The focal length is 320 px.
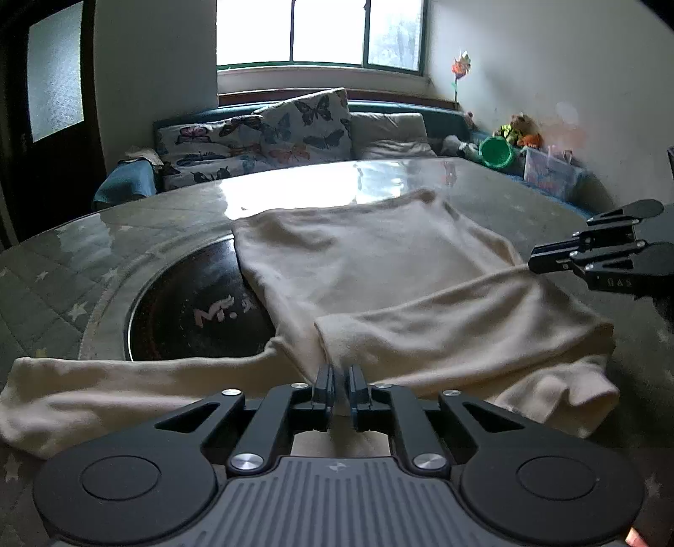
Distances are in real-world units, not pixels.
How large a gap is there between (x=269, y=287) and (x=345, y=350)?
0.288ft

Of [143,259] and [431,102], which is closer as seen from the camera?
[143,259]

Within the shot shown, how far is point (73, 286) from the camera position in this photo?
0.25 metres

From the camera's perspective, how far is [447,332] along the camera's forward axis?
8.12 inches

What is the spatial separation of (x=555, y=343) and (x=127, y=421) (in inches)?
11.69

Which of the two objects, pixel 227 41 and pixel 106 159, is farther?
pixel 227 41

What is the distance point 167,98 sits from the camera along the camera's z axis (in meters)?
1.37

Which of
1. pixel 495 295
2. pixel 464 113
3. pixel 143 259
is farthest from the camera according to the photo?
pixel 464 113

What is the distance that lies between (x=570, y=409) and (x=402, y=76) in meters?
3.14

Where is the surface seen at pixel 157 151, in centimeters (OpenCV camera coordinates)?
(-99.9, -79.4, 138.3)

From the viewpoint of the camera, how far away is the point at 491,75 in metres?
1.84

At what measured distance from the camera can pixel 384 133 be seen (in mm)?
1810

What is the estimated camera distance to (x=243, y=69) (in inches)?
73.69

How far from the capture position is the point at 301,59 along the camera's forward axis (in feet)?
6.90

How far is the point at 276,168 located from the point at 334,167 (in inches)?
46.30

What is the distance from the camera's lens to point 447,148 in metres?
2.01

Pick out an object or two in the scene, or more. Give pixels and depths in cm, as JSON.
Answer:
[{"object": "dark round inset", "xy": [198, 312], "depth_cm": 23.7}, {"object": "green bowl", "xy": [497, 152], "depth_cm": 183.5}, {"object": "glossy table", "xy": [295, 185], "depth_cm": 46.3}, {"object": "cream sweater", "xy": [370, 269], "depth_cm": 27.7}, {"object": "folded sleeve", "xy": [337, 341], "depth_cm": 18.7}]

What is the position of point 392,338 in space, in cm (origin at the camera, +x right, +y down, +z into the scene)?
(3.4, 2.7, 19.9)
